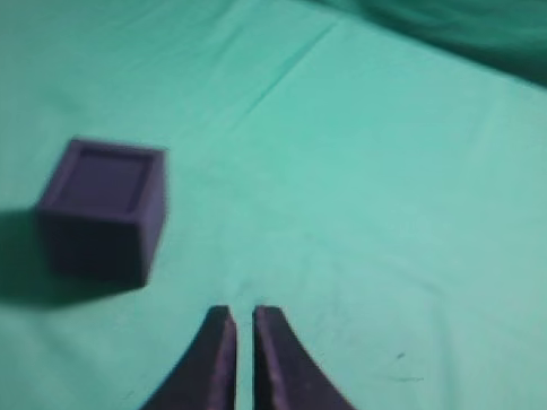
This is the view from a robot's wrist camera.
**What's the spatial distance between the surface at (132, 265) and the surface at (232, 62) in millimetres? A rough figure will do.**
338 millimetres

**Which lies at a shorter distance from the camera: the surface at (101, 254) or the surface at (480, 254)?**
the surface at (101, 254)

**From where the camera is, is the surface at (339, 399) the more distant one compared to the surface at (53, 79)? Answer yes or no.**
no

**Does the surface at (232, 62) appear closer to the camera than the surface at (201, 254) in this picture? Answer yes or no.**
no

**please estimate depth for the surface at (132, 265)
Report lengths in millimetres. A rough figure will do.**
429 millimetres

